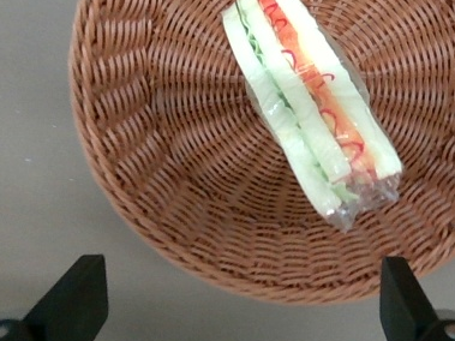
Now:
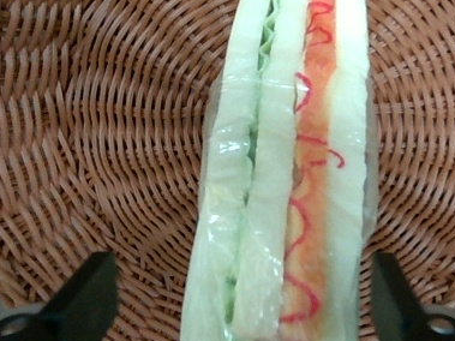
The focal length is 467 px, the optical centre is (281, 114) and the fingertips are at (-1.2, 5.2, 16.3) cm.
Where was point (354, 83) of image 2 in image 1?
[311, 34]
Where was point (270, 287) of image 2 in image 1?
[337, 154]
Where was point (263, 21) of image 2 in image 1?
[246, 38]
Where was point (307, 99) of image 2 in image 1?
[295, 59]
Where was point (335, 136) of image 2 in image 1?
[320, 66]
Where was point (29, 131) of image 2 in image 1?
[139, 138]
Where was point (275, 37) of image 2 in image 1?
[258, 41]
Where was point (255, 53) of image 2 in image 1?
[254, 57]
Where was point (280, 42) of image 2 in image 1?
[262, 42]
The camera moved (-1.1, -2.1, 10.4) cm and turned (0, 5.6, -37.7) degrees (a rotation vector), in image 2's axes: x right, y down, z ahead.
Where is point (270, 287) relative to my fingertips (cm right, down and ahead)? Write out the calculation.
Same point in image 1: (337, 154)
Lens distortion: small
With the camera's turn undone = (337, 154) rotated by (0, -5.6, 37.7) degrees = (258, 165)
Parallax in y = 165 - 287 = -122 px
Pixels from centre = 165 - 114 = 51 px
Depth = (focal length · move down - pixels from centre · move ahead) / parallax = (467 · (-2.1) - 51 · 10.4) / (-122) = (-980.7 - 530.4) / (-122) = -1511.1 / (-122) = 12.4 cm
Right of the camera = (x - centre x) · depth / focal length = (270 - 281) · 12.4 / 467 = -0.3 cm
Down from the camera = (y - centre y) · depth / focal length = (287 - 114) · 12.4 / 467 = 4.6 cm
Offset = (right, down, depth) - fingertips = (-0.3, 4.6, 12.4) - (-1.2, 5.2, 16.3) = (0.9, -0.6, -3.9) cm
Between the fingers? maybe
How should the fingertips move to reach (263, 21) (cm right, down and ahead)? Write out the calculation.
Same point in image 1: (246, 38)
Lens distortion: small
With the camera's turn undone = (246, 38) rotated by (0, -5.6, 37.7) degrees = (257, 17)
Parallax in x = 257 - 263 = -6 px, too small to triangulate
Depth ≈ 16.8 cm
Right of the camera = (x - centre x) · depth / focal length = (263 - 281) · 16.8 / 467 = -0.6 cm
Down from the camera = (y - centre y) · depth / focal length = (21 - 114) · 16.8 / 467 = -3.3 cm
Offset = (right, down, depth) - fingertips = (-0.6, -3.3, 16.8) - (-1.2, 5.2, 16.3) = (0.6, -8.5, 0.5) cm
Between the fingers? no
